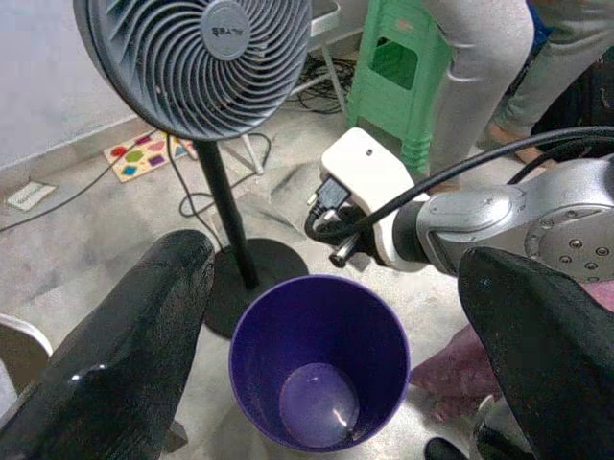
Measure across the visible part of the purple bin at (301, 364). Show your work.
Physical size ~ 26.6 cm
Edge pixels: (229, 364), (409, 364)
Size in pixels = 409 - 229 = 180 px
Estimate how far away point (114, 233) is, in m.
1.08
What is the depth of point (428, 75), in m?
1.01
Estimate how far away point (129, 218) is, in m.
1.11
